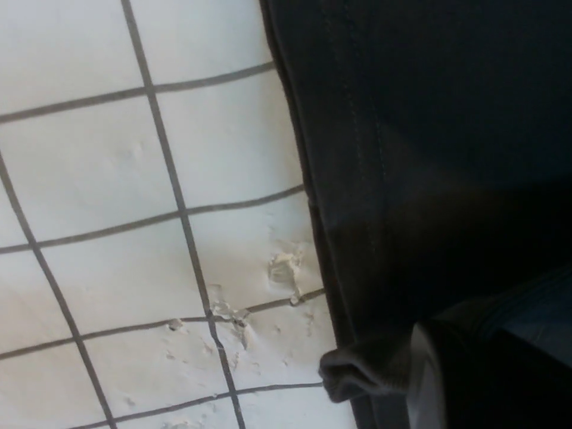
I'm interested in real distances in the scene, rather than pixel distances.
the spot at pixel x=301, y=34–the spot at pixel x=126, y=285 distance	97 mm
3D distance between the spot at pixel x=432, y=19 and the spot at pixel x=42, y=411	185 mm
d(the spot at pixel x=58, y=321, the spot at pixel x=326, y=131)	110 mm
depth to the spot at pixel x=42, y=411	195 mm
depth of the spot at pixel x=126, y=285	177 mm
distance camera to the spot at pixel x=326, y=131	152 mm
